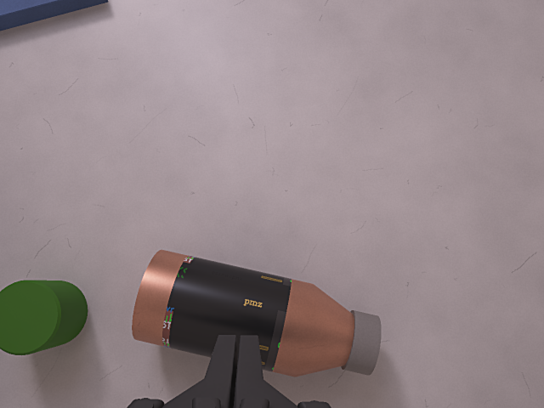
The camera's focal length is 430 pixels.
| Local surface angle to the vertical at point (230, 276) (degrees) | 40° |
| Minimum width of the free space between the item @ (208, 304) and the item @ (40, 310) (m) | 0.04 m |
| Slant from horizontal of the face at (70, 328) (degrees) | 90° |
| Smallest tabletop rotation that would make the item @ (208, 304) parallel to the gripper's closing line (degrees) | 12° |
